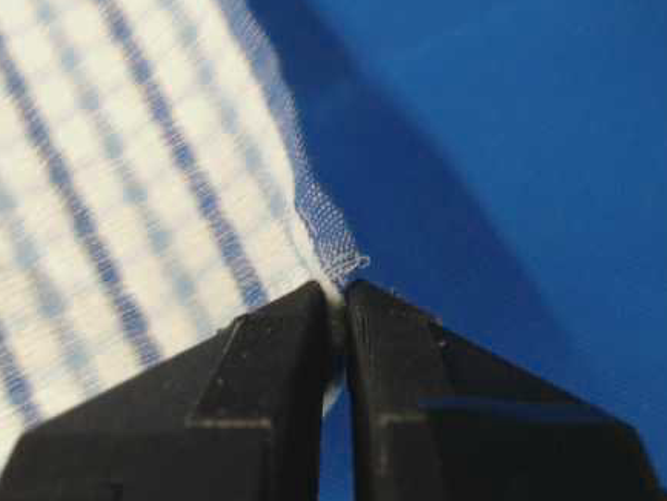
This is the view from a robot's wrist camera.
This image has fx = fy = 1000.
The spot at <504, 6> has a depth from the camera of 23.4cm.
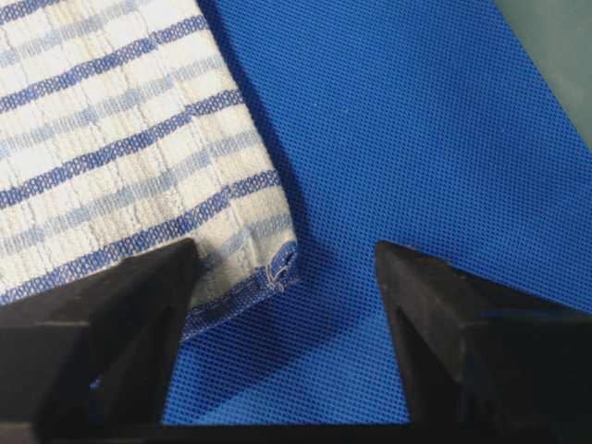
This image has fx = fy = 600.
The spot at <94, 220> has a depth from the camera of 16.8cm.
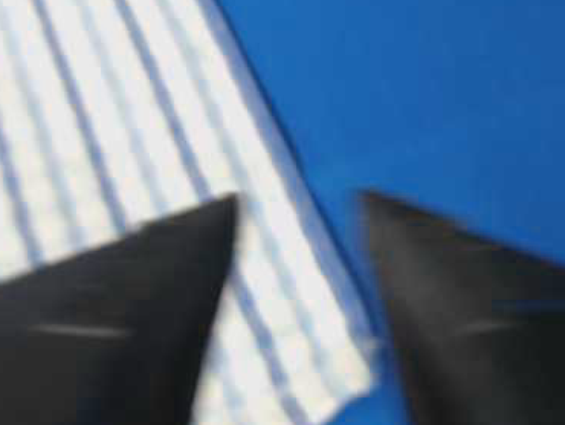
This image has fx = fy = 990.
The spot at <420, 168> has a depth from the camera of 31.7cm.
